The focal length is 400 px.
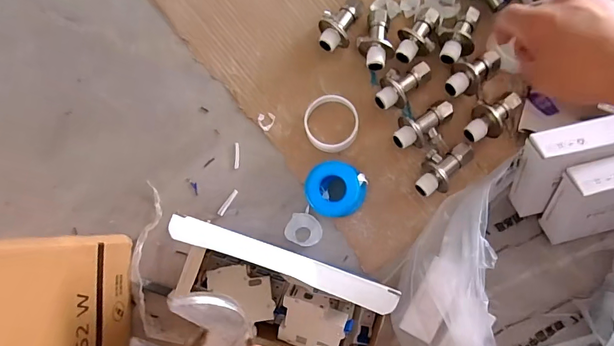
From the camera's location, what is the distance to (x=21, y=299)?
12.91 inches

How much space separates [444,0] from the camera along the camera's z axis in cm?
51.4

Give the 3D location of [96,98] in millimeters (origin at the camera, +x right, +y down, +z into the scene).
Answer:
(-267, -94, 536)

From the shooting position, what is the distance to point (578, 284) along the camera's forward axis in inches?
17.77

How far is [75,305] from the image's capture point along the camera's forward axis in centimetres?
39.3

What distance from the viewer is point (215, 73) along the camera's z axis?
52.5 centimetres

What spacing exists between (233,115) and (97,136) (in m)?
0.17

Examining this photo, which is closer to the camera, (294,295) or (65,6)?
(294,295)

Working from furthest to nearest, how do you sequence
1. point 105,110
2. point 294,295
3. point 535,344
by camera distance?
1. point 105,110
2. point 535,344
3. point 294,295

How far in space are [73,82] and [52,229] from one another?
0.18m

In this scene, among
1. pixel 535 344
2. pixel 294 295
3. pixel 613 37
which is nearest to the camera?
pixel 613 37

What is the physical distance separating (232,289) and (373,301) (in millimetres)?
150

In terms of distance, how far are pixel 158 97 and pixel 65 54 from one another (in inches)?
5.20

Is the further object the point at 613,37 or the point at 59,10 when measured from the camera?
the point at 59,10

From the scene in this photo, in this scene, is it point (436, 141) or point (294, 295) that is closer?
point (294, 295)

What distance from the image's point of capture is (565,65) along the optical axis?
0.32m

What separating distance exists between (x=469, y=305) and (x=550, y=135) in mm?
193

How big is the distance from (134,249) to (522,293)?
472 mm

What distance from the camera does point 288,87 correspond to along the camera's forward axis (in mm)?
521

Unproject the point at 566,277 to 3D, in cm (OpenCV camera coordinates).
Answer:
(31.0, 12.5, 45.0)

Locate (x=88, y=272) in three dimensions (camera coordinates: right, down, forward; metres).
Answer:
(-0.219, 0.101, 0.416)

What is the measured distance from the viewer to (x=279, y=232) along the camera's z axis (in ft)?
1.63

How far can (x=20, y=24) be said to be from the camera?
0.55 m
